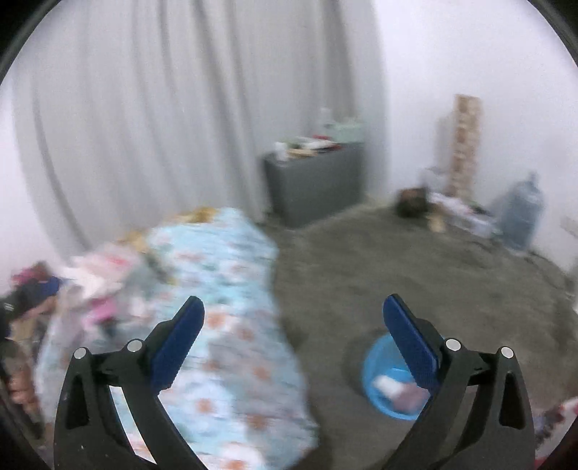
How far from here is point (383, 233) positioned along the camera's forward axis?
1170 millimetres

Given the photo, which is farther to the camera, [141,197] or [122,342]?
[141,197]

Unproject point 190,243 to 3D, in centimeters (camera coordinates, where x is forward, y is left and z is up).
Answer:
(43.9, 22.5, -0.7)

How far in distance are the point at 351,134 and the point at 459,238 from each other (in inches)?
35.52

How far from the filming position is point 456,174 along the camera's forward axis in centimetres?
117.3

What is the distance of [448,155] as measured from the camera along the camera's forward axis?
1156 millimetres

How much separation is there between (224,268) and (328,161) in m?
1.04

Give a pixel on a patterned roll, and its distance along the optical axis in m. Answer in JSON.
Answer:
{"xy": [464, 145], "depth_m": 1.023}

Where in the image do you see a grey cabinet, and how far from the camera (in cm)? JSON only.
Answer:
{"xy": [318, 181], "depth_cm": 126.4}

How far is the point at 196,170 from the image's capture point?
107.5cm

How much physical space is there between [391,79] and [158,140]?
54.40 inches

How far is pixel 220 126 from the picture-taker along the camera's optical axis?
40.65 inches

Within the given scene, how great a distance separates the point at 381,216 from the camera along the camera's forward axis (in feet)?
4.27

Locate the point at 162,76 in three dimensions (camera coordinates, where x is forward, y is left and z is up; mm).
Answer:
(726, 656, 804)

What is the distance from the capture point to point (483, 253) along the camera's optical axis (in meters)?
0.91

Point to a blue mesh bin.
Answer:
(388, 389)

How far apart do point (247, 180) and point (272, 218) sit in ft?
0.98

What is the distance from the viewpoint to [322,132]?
126.6 centimetres

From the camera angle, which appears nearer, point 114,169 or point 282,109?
point 114,169
